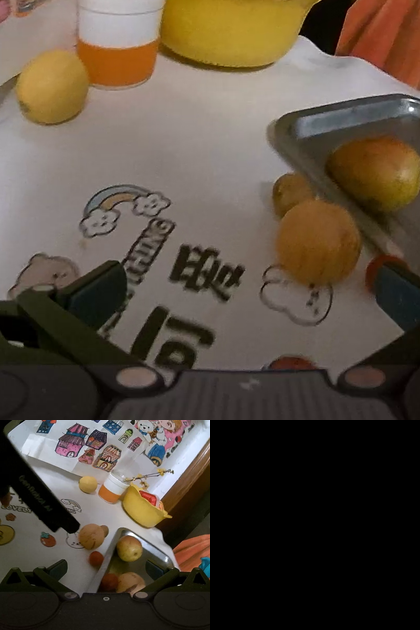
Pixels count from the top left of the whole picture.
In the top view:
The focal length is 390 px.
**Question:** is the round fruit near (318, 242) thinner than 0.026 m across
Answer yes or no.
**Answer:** no

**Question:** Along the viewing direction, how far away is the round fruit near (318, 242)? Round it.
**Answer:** Close to 0.19 m.

